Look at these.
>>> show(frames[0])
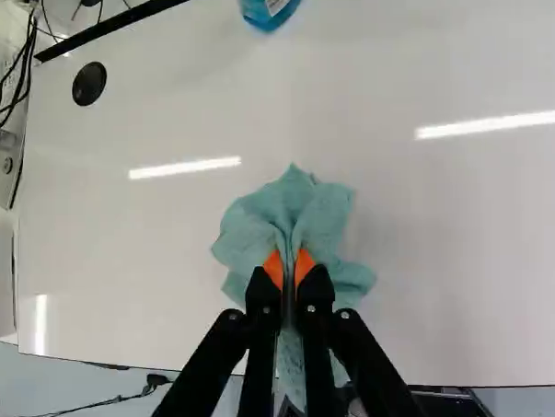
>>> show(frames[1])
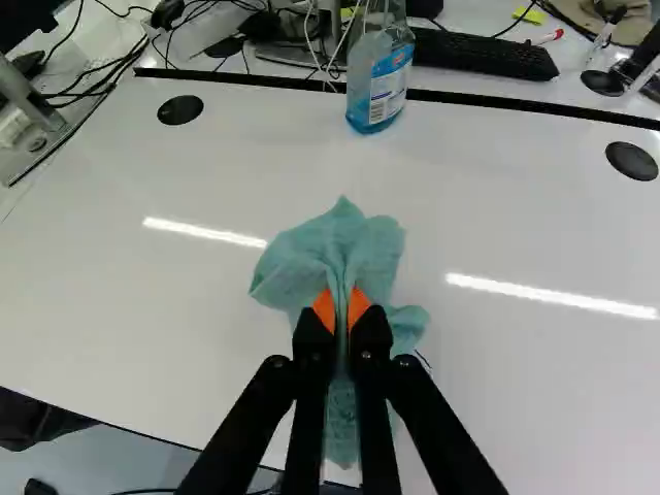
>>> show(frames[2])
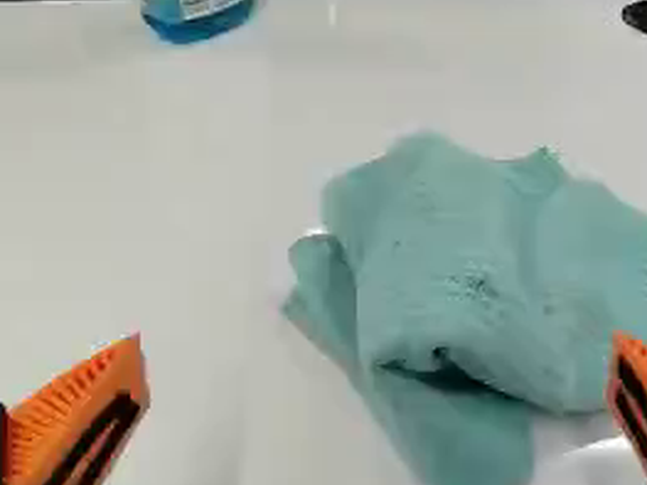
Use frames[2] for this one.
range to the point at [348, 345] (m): 0.268
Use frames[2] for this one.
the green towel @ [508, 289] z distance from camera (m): 0.218
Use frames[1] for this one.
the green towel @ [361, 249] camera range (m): 0.178
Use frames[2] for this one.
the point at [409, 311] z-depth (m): 0.209
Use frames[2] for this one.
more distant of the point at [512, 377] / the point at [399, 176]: point at [399, 176]
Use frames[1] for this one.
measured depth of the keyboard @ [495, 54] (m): 0.467
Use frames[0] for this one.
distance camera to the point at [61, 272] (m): 0.372
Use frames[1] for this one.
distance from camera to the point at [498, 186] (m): 0.370
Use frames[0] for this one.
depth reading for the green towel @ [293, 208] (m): 0.192
